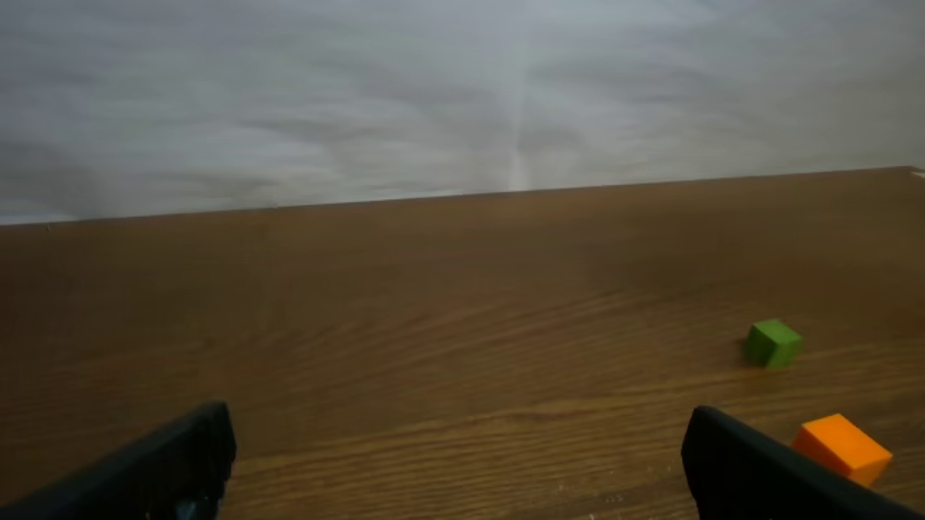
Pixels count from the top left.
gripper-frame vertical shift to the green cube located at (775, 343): 0.15 m down
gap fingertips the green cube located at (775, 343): 0.37 m
